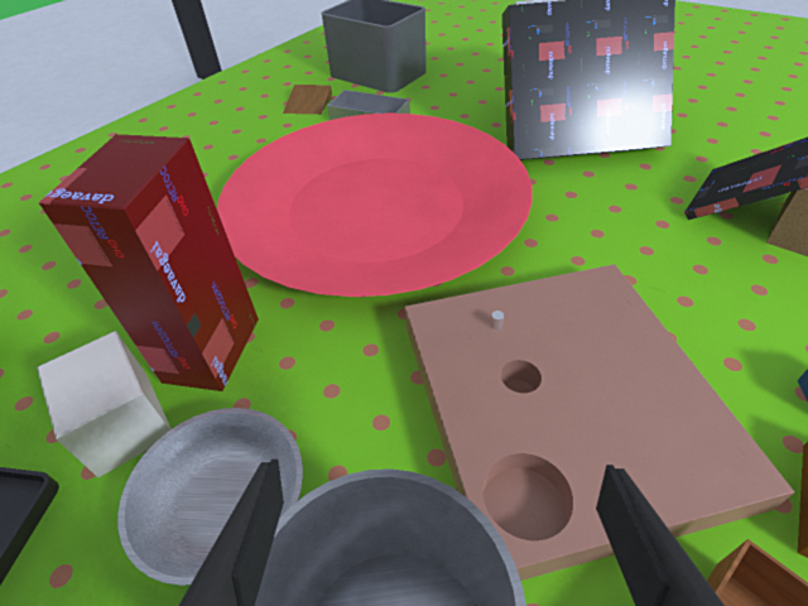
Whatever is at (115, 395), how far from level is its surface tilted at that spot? Roughly 0 degrees.
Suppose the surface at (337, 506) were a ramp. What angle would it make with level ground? Roughly 90 degrees.
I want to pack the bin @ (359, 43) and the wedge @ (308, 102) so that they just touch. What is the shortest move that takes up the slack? Roughly 36 millimetres.
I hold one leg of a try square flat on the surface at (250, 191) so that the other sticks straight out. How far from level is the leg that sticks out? Roughly 69 degrees.
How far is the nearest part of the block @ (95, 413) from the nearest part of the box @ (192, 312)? Roughly 6 millimetres.
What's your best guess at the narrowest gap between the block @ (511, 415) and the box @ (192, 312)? Roughly 104 millimetres.
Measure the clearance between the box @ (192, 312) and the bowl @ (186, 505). Roughly 28 millimetres.
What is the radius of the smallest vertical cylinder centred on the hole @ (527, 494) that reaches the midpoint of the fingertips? Roughly 59 millimetres.
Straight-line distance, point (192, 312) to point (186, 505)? Roughly 101 millimetres.
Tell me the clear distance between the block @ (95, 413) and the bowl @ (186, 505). Roughly 13 millimetres.
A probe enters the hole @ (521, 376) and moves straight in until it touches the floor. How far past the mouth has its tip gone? Roughly 19 millimetres.
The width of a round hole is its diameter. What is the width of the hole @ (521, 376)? Roughly 23 millimetres.
